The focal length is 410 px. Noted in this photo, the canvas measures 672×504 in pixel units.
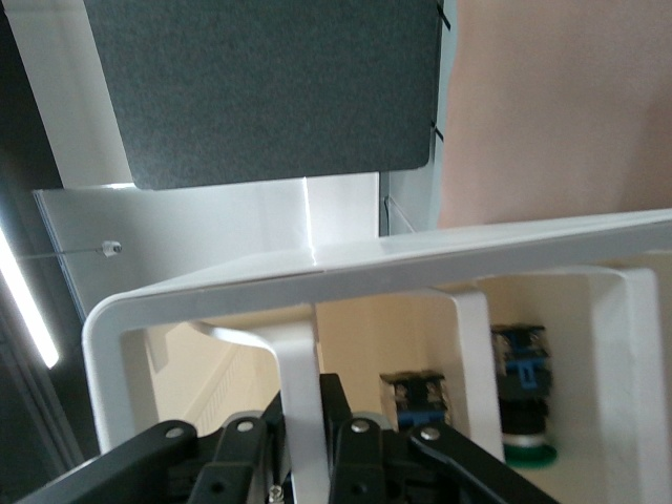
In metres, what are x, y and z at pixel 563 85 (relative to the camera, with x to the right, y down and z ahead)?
(0.182, -0.139, 0.328)

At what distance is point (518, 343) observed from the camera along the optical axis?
0.23m

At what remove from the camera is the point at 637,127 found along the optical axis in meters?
0.26

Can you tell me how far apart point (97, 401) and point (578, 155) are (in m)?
0.35

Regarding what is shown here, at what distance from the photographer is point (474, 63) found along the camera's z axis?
0.48 meters

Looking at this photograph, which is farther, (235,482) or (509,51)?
(509,51)

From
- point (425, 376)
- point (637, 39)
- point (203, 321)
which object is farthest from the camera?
point (637, 39)

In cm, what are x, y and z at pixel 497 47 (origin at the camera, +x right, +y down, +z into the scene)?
(16.6, -21.9, 42.4)

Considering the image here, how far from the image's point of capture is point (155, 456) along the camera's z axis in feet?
0.33

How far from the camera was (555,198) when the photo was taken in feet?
1.15

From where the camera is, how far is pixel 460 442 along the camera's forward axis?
4.32 inches

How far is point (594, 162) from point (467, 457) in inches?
11.06

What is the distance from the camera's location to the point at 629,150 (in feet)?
0.89

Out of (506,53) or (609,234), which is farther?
(506,53)

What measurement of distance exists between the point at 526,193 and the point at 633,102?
13.8 centimetres

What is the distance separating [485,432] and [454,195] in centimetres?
45.5

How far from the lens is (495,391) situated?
157 mm
